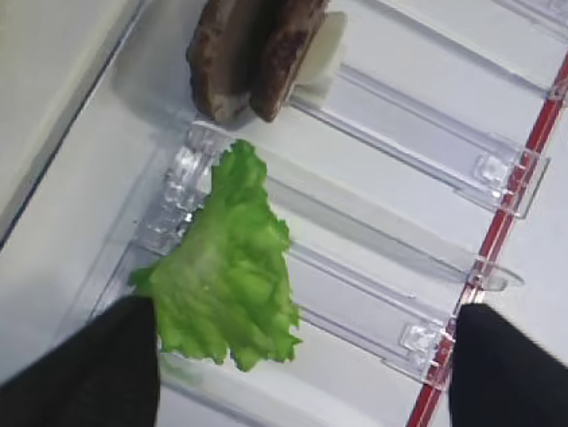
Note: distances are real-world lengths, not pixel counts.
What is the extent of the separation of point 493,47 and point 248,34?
16.3 centimetres

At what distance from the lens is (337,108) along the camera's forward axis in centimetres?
36.3

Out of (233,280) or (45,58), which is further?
(45,58)

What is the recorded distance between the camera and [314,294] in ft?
1.145

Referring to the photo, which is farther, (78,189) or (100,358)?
(78,189)

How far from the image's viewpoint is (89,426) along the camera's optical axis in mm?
90

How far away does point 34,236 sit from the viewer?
0.341m

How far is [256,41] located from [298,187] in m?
0.088

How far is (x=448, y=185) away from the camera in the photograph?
1.192ft

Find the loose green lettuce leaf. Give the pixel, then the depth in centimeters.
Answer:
(224,272), 27.2 centimeters

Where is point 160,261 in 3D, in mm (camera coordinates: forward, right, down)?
(309, -57, 22)

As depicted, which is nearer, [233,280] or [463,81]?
[233,280]

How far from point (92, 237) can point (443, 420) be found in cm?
20.6

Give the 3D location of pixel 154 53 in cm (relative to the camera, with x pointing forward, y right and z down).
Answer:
(35.8, -7.0, -8.7)

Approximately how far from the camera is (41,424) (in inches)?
3.01

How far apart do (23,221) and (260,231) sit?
15.0 cm

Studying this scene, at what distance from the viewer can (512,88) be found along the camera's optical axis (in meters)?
0.374

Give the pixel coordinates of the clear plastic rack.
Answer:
(419, 136)

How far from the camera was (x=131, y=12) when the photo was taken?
0.356 meters
